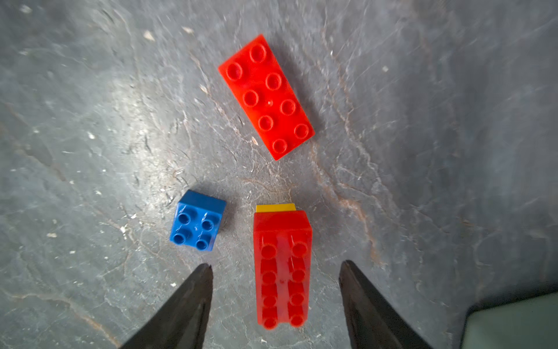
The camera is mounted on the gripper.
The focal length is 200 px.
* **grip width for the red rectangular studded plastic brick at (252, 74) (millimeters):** 31
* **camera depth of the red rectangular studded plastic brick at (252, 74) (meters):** 0.114
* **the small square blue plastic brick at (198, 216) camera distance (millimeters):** 139
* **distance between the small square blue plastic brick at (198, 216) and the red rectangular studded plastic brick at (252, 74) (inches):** 3.8
